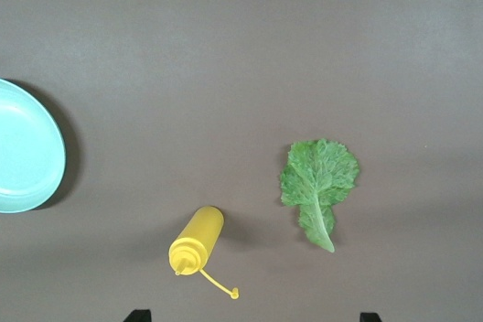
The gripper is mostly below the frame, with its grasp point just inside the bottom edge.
In the photo, the green lettuce leaf is found to the right of the gripper.
In the photo, the yellow squeeze bottle is found to the left of the gripper.
In the gripper's frame, the green lettuce leaf sits relative to its pointing line, up or down, at 4.3 cm up.
Along the gripper's pointing direction, the yellow squeeze bottle lies ahead of the fingertips by 25.1 cm.
